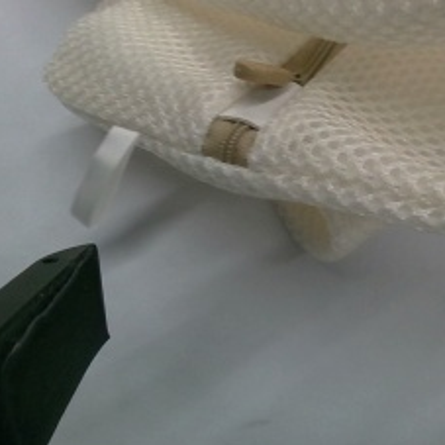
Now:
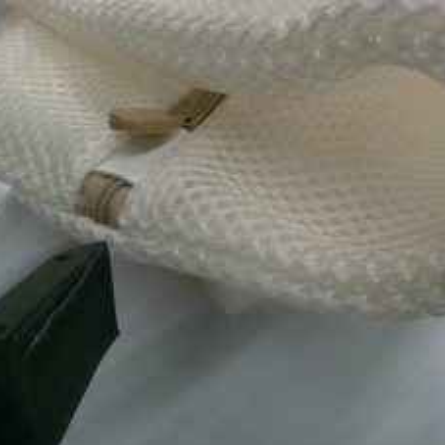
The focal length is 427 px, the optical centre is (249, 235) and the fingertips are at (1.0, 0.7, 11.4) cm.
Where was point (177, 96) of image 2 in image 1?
[285, 55]
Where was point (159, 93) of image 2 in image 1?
[270, 51]
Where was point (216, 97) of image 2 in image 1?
[322, 55]
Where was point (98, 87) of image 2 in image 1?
[214, 46]
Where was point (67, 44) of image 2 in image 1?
[179, 9]
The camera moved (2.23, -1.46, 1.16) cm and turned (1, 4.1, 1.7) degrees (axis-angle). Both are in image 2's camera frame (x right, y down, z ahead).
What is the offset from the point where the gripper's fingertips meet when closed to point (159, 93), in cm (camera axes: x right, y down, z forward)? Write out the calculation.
In image 1: (270, 51)
Lens distortion: small
Corrected for the turn = (270, 51) rotated by (-1, -4.1, -1.7) degrees = (234, 60)
Parallax in x = 234 - 159 = 75 px
Pixels from centre = 234 - 249 = -15 px
Depth = (focal length * move right - pixels from centre * move ahead) / parallax = (427 * 2.23 - (-15) * 1.16) / 75 = (952.21 - (-17.4)) / 75 = 969.61 / 75 = 12.9 cm
Right of the camera = (x - centre x) * depth / focal length = (159 - 249) * 12.9 / 427 = -2.7 cm
Down from the camera = (y - centre y) * depth / focal length = (93 - 235) * 12.9 / 427 = -4.3 cm
From the fingertips = (right, down, depth) - fingertips = (-2.7, -4.3, 12.9) - (1.0, 0.7, 11.4) = (-3.7, -5.0, 1.5) cm
Between the fingers? no
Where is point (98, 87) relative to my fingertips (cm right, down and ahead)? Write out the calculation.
In image 1: (214, 46)
Lens distortion: small
Corrected for the turn = (214, 46) rotated by (-1, -4.1, -1.7) degrees = (178, 55)
Parallax in x = 178 - 98 = 80 px
Pixels from centre = 178 - 249 = -71 px
Depth = (focal length * move right - pixels from centre * move ahead) / parallax = (427 * 2.23 - (-71) * 1.16) / 80 = (952.21 - (-82.36)) / 80 = 1034.57 / 80 = 12.9 cm
Right of the camera = (x - centre x) * depth / focal length = (98 - 249) * 12.9 / 427 = -4.6 cm
Down from the camera = (y - centre y) * depth / focal length = (87 - 235) * 12.9 / 427 = -4.5 cm
From the fingertips = (right, down, depth) - fingertips = (-4.6, -4.5, 12.9) - (1.0, 0.7, 11.4) = (-5.6, -5.2, 1.5) cm
Between the fingers? no
